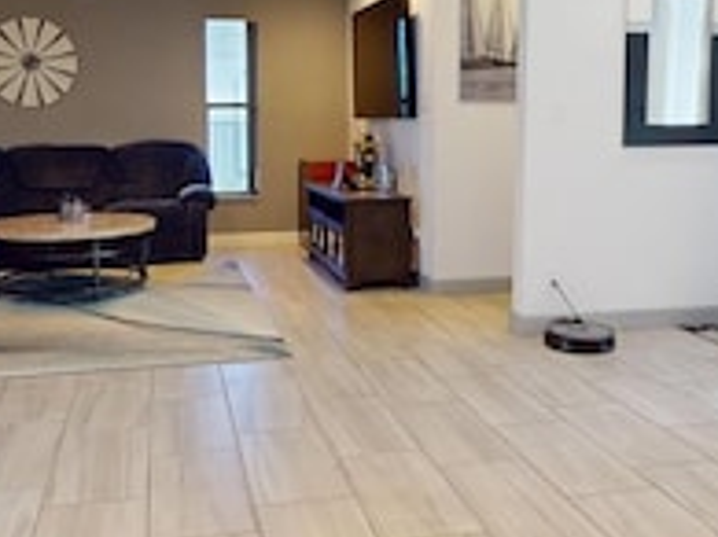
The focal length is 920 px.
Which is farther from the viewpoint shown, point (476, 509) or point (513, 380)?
point (513, 380)

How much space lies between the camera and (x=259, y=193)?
27.2 ft

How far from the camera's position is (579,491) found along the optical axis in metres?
2.92

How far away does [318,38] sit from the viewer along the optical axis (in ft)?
26.6

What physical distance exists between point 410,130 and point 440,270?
104 cm

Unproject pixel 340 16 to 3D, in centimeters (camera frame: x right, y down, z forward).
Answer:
(-17, -230, 815)

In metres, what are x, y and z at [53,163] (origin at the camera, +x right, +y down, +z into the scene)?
(-2.44, -0.86, 7.30)

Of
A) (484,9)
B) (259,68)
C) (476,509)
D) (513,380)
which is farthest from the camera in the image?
(259,68)

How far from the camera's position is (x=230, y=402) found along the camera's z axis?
379 centimetres

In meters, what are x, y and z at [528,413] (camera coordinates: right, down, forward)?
(0.66, 0.55, 3.66)

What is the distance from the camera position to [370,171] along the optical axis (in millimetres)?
6845

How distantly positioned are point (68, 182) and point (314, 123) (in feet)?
7.31

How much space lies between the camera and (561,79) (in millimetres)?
4760

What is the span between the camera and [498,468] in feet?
10.2

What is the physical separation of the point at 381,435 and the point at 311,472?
42cm

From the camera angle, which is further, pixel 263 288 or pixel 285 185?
pixel 285 185

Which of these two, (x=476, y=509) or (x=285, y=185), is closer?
(x=476, y=509)

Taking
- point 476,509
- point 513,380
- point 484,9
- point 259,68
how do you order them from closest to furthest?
point 476,509 < point 513,380 < point 484,9 < point 259,68

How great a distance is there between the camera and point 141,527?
2667 millimetres

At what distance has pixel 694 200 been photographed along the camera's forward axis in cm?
506

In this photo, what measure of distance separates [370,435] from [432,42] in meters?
3.02

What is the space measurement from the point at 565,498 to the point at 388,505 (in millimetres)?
545

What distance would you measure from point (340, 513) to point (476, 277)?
10.9 ft
